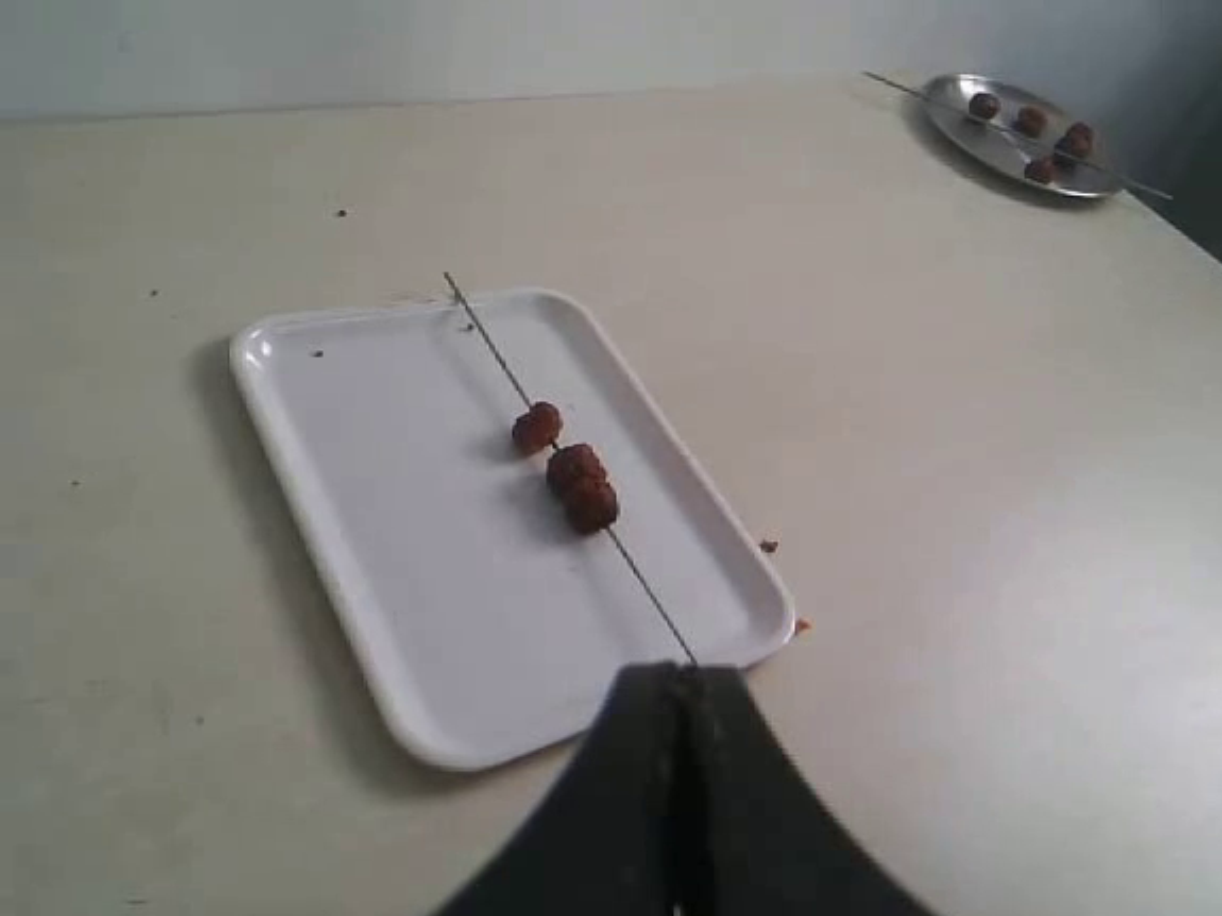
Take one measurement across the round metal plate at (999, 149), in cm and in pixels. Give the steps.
Actual span ≈ 19.6 cm
Edge pixels: (924, 87), (1118, 184)
Span in pixels = √((1118 - 924)² + (184 - 87)²) = 217 px
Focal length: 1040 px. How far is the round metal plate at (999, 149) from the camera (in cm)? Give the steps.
Distance from the camera = focal length · actual span / span in pixels = 1040 · 19.6 / 217 = 93.9 cm
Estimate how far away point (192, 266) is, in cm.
54.3
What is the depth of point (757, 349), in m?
0.633
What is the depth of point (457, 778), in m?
0.394
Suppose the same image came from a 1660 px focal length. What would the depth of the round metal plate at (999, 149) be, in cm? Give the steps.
Distance from the camera = focal length · actual span / span in pixels = 1660 · 19.6 / 217 = 149.9 cm
